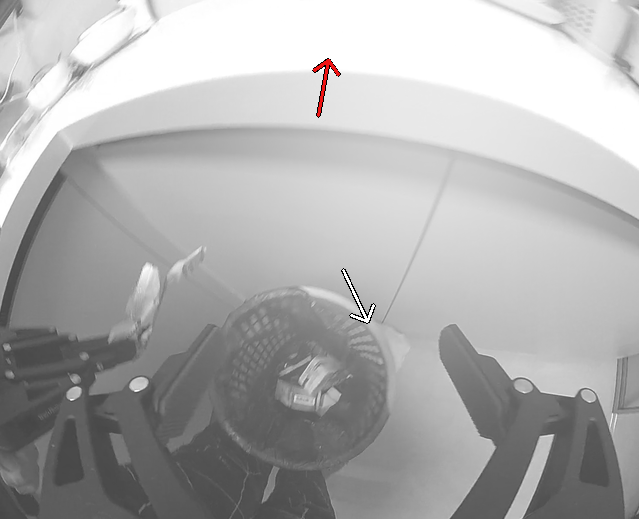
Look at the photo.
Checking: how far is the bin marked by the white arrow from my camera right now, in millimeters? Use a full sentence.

The bin marked by the white arrow appears at a camera distance of 372 millimeters.

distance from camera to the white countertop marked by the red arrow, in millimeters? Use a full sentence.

The distance from the camera to the white countertop marked by the red arrow is 104 millimeters.

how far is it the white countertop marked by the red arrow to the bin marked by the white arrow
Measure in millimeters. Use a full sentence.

A string stretched from the white countertop marked by the red arrow to the bin marked by the white arrow would measure 331 millimeters.

